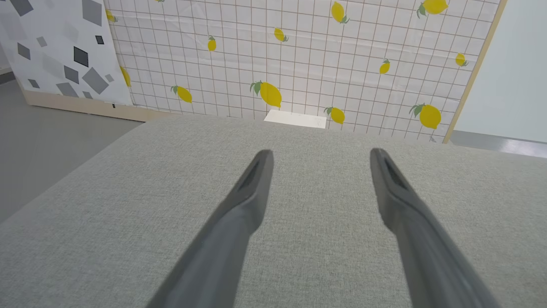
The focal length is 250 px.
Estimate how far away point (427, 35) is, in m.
0.732
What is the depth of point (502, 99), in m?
0.965
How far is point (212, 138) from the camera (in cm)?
35.5
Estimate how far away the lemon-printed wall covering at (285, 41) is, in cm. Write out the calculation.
Real size ~ 119.9 cm
Endpoints: (109, 21), (475, 64)
Apparent size = sqrt((475 - 109)**2 + (64 - 21)**2) = 369 px
Distance from the camera = focal length * real size / apparent size = 250 * 119.9 / 369 = 81.2 cm
